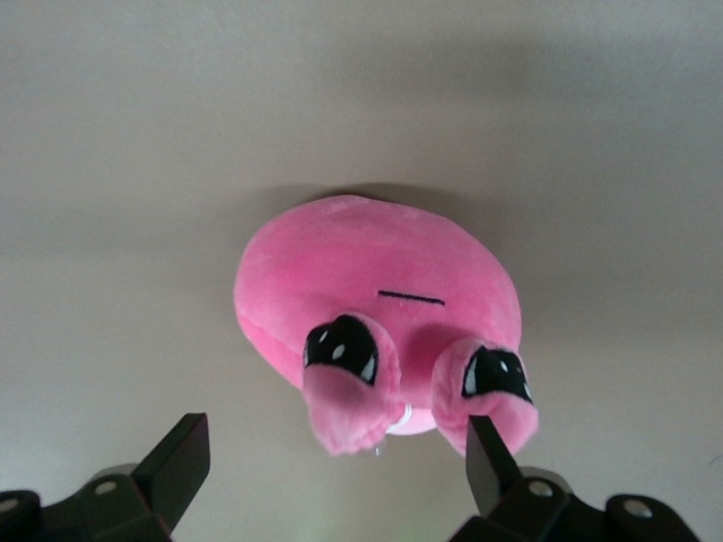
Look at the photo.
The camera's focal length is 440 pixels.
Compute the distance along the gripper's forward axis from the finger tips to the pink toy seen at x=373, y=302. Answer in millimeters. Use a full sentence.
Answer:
Along the tool axis, the pink toy seen at x=373, y=302 sits beyond the tool tip by 65 millimeters.
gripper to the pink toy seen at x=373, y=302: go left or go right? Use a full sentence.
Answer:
For alignment with the pink toy seen at x=373, y=302, the direction of travel is right.
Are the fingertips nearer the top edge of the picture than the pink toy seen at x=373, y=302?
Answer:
No.
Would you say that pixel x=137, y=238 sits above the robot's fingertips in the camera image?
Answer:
Yes.
